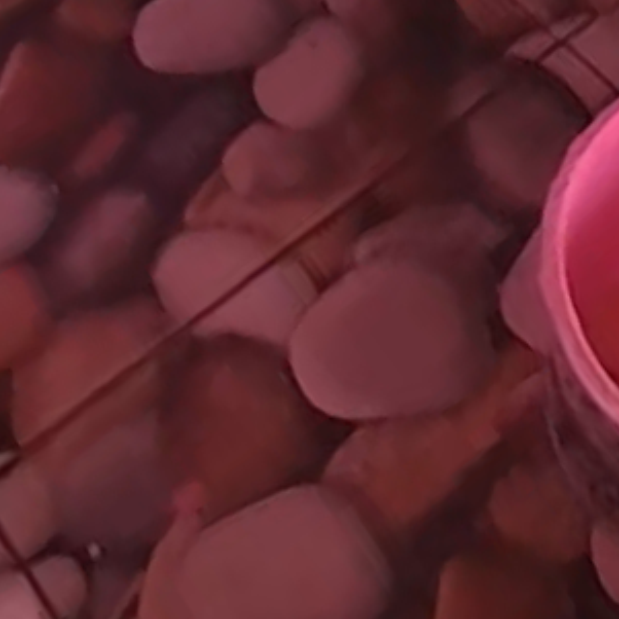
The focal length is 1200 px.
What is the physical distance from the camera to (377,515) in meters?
0.611

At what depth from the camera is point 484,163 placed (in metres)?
0.664

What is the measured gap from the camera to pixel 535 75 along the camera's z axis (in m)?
0.681

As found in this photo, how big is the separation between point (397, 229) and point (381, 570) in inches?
7.03

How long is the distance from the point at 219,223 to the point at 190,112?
7.9 cm

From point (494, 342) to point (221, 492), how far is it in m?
0.156

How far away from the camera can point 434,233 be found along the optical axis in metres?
0.657

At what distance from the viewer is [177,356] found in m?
0.659

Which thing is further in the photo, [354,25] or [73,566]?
[354,25]

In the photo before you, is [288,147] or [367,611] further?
[288,147]

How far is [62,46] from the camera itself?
2.443ft

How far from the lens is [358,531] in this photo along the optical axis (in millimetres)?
611

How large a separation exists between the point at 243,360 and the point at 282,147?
12.6cm

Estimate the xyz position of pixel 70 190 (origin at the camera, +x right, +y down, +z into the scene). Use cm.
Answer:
(-13.5, -6.9, 70.9)

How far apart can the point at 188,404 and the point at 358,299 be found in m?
0.103

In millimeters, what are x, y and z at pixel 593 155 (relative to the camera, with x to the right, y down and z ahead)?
(110, -59, 457)

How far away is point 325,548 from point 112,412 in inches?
5.28

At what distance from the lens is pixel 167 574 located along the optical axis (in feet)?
2.027

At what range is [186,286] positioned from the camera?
66.9cm

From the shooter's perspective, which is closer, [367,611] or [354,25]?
[367,611]

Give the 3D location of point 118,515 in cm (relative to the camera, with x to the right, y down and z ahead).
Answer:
(-9.2, 9.9, 63.2)
